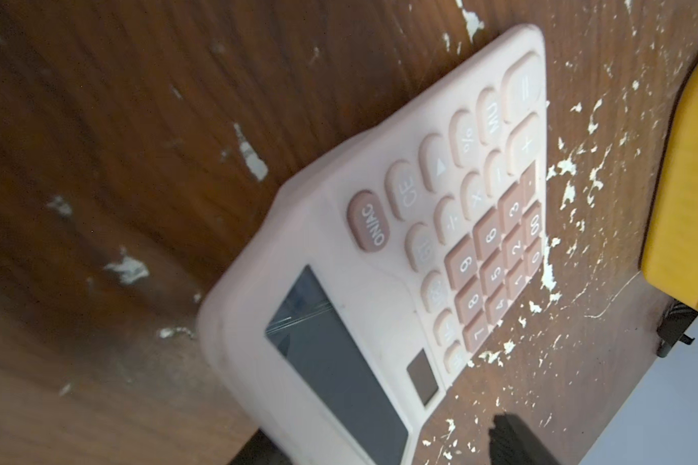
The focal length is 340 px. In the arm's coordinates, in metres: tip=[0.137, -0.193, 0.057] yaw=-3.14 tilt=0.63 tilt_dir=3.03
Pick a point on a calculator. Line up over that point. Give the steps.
Calculator: pixel (381, 271)
Going straight down, the gripper lands at: (363, 399)
Gap right in the picture ≈ 0.014 m
Gap up in the picture ≈ 0.033 m
Picture right, in the arm's axes = (cos(yaw), sin(yaw)) = (cos(-3.14), sin(-3.14)) = (-1.000, -0.002)
Picture up, in the arm's axes = (-sin(yaw), cos(yaw)) = (0.002, -1.000)
Move = gap right × picture right + gap up × picture up = 0.014 × (-1.000, -0.002) + 0.033 × (0.002, -1.000) = (-0.014, -0.033) m
Target = tip + move = (0.137, -0.193) + (-0.014, -0.033) = (0.123, -0.226) m
Length of the move = √((-0.014)² + (-0.033)²) = 0.036 m
Lined up before moving (within 0.02 m)? 0.036 ≥ 0.02, so no
